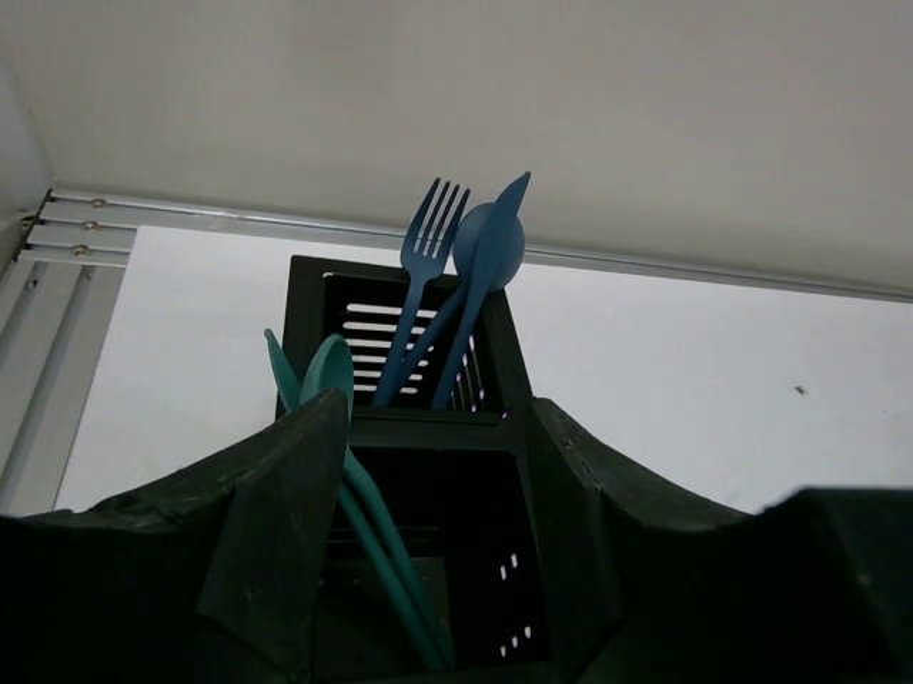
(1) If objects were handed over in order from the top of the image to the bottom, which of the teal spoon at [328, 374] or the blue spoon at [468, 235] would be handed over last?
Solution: the teal spoon
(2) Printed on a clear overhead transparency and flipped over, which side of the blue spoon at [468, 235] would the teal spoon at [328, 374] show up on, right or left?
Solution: right
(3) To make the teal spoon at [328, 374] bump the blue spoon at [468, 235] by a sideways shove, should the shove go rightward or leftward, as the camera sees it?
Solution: rightward
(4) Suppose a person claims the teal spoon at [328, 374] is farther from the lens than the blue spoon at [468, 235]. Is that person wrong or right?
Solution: wrong
